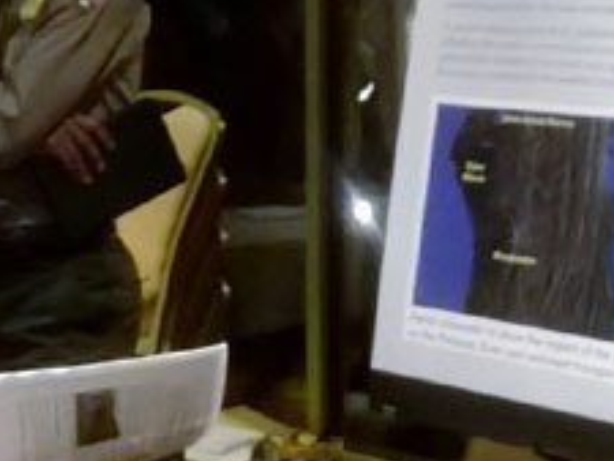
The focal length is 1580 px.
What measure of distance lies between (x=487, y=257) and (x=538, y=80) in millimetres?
197

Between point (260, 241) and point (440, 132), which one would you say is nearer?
point (440, 132)

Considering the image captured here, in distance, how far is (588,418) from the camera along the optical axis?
1600 millimetres

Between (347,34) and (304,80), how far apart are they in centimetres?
17

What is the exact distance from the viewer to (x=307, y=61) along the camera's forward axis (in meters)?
3.63

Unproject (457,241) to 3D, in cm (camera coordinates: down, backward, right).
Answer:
(1, -172, 16)

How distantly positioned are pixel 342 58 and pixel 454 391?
6.49 ft

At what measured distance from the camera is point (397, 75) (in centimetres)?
355

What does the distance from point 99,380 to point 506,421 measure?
44cm

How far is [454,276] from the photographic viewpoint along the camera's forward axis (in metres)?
1.72

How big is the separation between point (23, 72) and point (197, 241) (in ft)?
2.30

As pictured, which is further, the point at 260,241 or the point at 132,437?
the point at 260,241

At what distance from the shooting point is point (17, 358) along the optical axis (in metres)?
2.57

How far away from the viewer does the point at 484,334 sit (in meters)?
1.69

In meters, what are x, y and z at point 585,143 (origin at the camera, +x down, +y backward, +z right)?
(-0.09, -1.61, 0.28)

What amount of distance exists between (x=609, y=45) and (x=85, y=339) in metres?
1.24

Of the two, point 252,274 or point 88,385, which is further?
point 252,274

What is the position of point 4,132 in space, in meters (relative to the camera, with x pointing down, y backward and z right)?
(-0.16, -2.52, -0.48)

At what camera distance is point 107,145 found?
8.47 feet

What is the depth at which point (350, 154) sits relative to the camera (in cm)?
363

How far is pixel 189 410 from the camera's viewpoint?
1.63 metres
